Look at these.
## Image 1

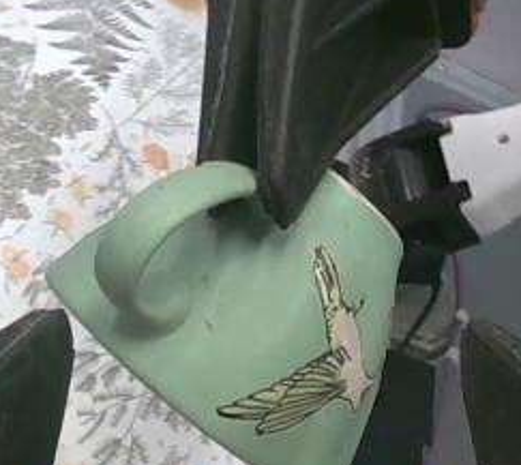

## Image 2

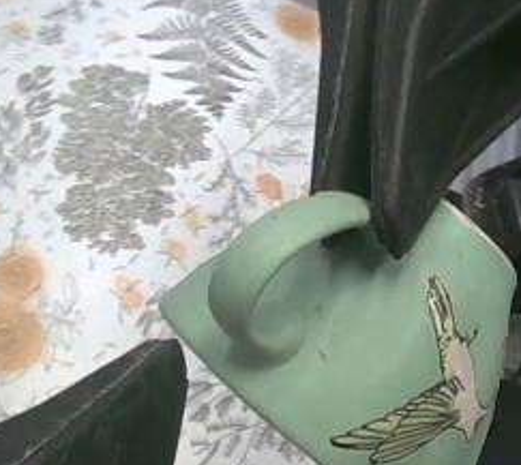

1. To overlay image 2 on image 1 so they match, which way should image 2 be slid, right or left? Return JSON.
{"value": "left"}
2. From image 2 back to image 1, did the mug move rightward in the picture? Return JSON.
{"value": "no"}
